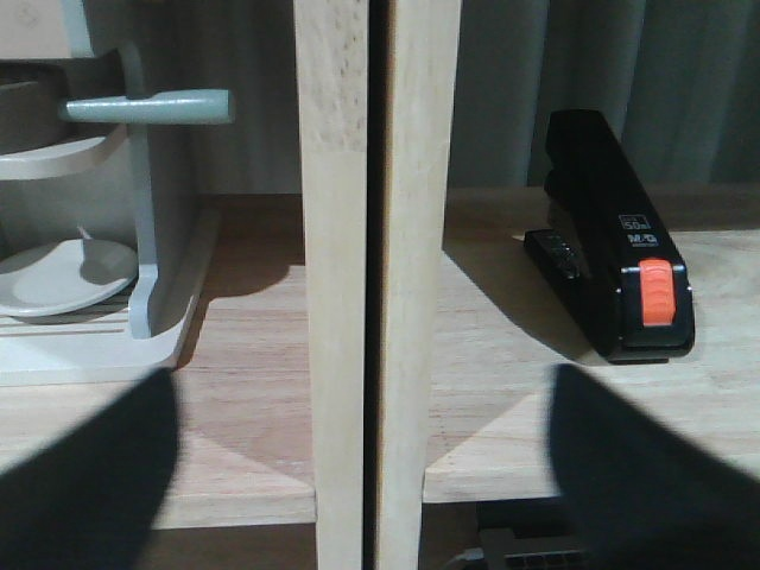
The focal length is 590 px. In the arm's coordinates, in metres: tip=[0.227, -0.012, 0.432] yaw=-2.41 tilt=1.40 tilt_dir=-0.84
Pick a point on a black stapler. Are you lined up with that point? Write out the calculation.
Black stapler: at (608, 258)
Where the gripper would land if it went straight down: below the picture
Gap right in the picture ~ 0.122 m
Gap up in the picture ~ 0.157 m
Picture right, in the arm's axes = (cos(yaw), sin(yaw)) = (cos(-2.41), sin(-2.41)) = (-0.744, -0.668)
Picture up, in the arm's axes = (-sin(yaw), cos(yaw)) = (0.668, -0.744)
Move = gap right * picture right + gap up * picture up = 0.122 * (-0.744, -0.668) + 0.157 * (0.668, -0.744) = (0.014, -0.198) m
Target = tip + move = (0.227, -0.012) + (0.014, -0.198) = (0.241, -0.210) m
Length of the move = sqrt(0.014**2 + (-0.198)**2) = 0.198 m
Lined up (within 0.02 m)? 0.198 >= 0.02, so no
